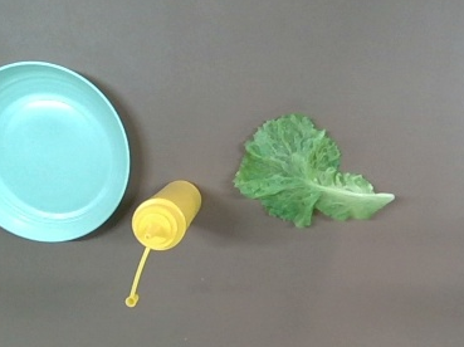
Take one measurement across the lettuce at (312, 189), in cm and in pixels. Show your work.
Actual span ≈ 14.0 cm
Endpoints: (254, 135), (345, 220)
Span in pixels = √((345 − 254)² + (220 − 135)²) = 125 px
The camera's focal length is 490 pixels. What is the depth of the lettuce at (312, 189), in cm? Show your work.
Depth = focal length × actual span / span in pixels = 490 × 14.0 / 125 = 54.9 cm
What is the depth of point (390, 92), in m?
0.538
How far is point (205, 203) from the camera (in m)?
0.572
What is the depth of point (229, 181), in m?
0.566
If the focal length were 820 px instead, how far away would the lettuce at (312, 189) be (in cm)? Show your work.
Depth = focal length × actual span / span in pixels = 820 × 14.0 / 125 = 91.8 cm
